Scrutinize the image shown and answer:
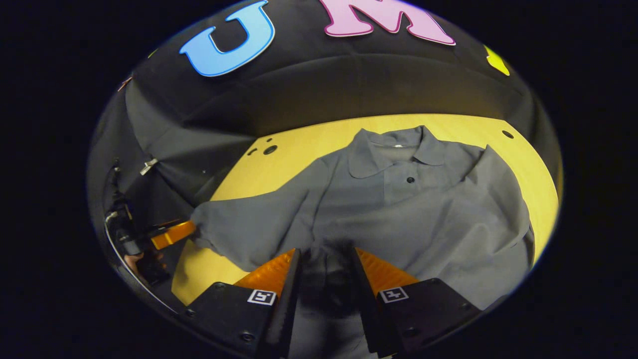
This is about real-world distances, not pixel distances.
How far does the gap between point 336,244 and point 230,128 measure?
0.610 metres

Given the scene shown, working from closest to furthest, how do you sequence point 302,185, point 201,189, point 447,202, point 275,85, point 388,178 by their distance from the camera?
point 447,202, point 388,178, point 302,185, point 275,85, point 201,189

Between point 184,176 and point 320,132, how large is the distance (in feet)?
1.979

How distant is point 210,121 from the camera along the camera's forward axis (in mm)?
476

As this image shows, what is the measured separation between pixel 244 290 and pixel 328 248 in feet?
0.488

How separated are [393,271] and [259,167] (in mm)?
461

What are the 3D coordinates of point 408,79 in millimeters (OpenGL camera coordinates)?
(244, 328, -298)

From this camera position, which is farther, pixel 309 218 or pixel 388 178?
pixel 388 178

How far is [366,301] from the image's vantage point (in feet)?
0.202

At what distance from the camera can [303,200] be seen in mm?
282

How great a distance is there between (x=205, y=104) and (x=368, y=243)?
65.8cm

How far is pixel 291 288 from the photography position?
7.8 centimetres

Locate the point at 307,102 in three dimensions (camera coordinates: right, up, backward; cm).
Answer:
(-3.9, 28.4, -43.4)

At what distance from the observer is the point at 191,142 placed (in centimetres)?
47.4

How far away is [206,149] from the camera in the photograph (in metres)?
0.524

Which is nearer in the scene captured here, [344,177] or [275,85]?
[344,177]

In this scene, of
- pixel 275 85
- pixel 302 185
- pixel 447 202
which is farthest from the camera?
pixel 275 85

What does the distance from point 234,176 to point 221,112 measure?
0.278 metres

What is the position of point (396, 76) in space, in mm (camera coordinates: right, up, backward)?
(207, 329, -301)

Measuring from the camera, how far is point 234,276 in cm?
21.2

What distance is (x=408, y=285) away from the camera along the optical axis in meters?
0.063

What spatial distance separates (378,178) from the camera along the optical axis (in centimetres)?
28.8

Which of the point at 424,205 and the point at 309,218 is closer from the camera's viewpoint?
the point at 424,205
